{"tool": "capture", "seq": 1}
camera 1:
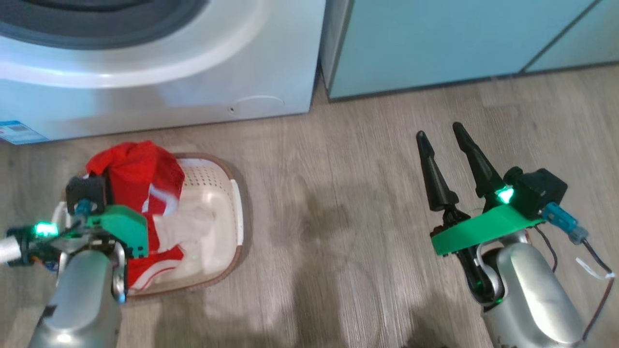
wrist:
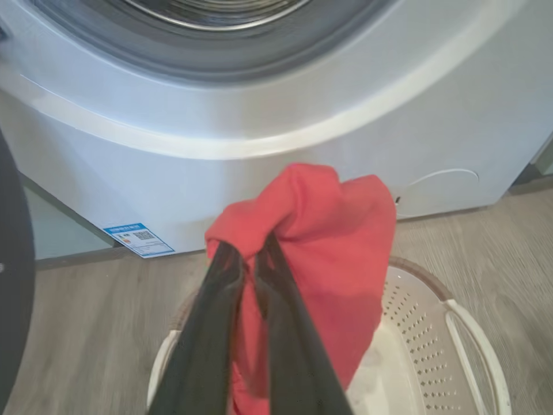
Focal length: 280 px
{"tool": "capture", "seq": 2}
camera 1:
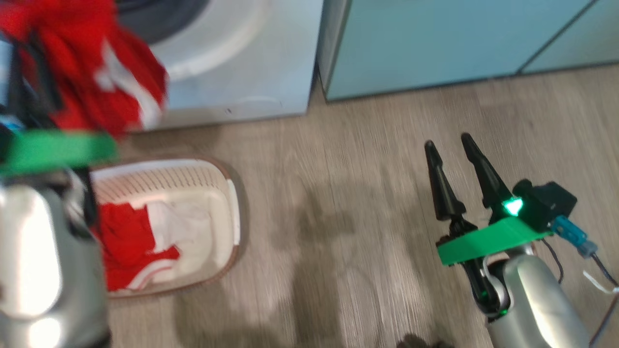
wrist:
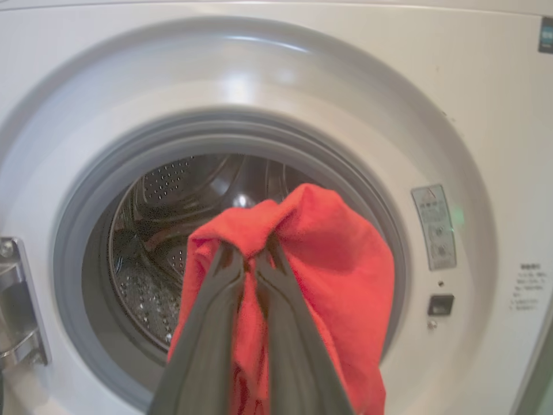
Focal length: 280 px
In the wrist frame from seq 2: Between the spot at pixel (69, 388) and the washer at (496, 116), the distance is forty-seven centimetres.
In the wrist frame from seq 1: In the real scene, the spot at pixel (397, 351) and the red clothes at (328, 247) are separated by thirty-four centimetres, point to point.
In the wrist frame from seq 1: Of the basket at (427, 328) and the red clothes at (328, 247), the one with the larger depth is the basket.
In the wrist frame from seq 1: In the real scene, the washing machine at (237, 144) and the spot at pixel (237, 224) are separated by twenty-two centimetres, point to point.
